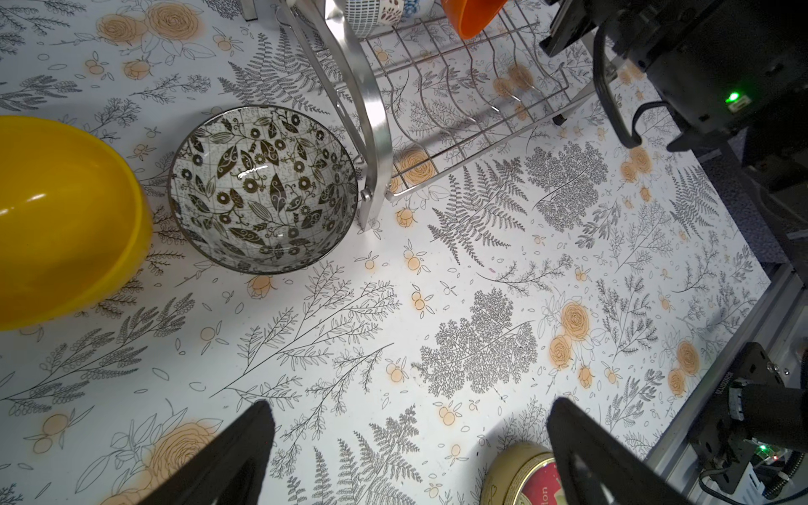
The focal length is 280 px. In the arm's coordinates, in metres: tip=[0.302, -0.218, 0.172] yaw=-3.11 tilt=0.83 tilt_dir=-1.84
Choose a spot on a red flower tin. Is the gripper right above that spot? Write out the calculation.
Red flower tin: pixel (525, 476)
Going straight down, the gripper lands at: (350, 374)
Offset right in the image ≈ 0.136 m
Offset up in the image ≈ -0.070 m
Image right, in the arm's axes = (cos(yaw), sin(yaw)) = (cos(-3.11), sin(-3.11)) = (-1.000, -0.032)
Image up, in the arm's axes = (-sin(yaw), cos(yaw)) = (0.032, -1.000)
Move = offset right × image right + offset up × image up = 0.136 × (-1.000, -0.032) + (-0.070) × (0.032, -1.000) = (-0.138, 0.066) m
Target = tip + move = (0.302, -0.218) + (-0.138, 0.066) = (0.164, -0.152) m
Distance to move = √((-0.138)² + 0.066²) = 0.153 m
Lined up (within 0.02 m)? 0.153 ≥ 0.02, so no
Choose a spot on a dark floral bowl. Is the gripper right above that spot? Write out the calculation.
Dark floral bowl: pixel (263, 189)
Going straight down, the gripper lands at: (350, 374)
Offset right in the image ≈ -0.083 m
Offset up in the image ≈ 0.139 m
Image right, in the arm's axes = (cos(yaw), sin(yaw)) = (cos(-3.11), sin(-3.11)) = (-1.000, -0.032)
Image up, in the arm's axes = (-sin(yaw), cos(yaw)) = (0.032, -1.000)
Move = offset right × image right + offset up × image up = -0.083 × (-1.000, -0.032) + 0.139 × (0.032, -1.000) = (0.087, -0.136) m
Target = tip + move = (0.302, -0.218) + (0.087, -0.136) = (0.389, -0.354) m
Distance to move = √(0.087² + (-0.136)²) = 0.161 m
Lined up (within 0.02 m)? 0.161 ≥ 0.02, so no
